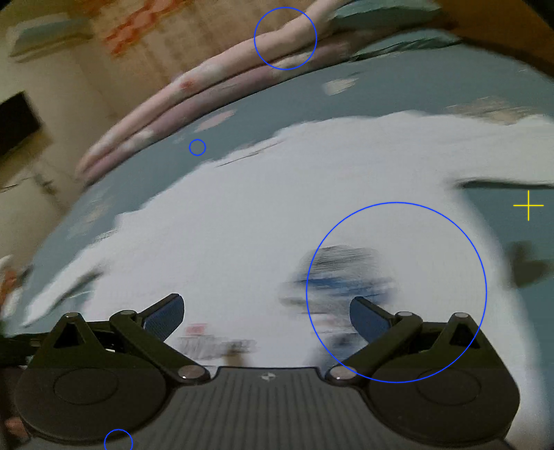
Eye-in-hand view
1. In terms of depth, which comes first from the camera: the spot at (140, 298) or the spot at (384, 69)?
the spot at (140, 298)
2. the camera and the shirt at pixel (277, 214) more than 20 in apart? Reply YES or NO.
NO
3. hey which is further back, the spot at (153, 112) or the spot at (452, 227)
the spot at (153, 112)
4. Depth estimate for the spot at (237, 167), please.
~14.8 in
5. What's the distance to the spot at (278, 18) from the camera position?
~63.6 in
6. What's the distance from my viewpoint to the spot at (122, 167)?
~39.9 in
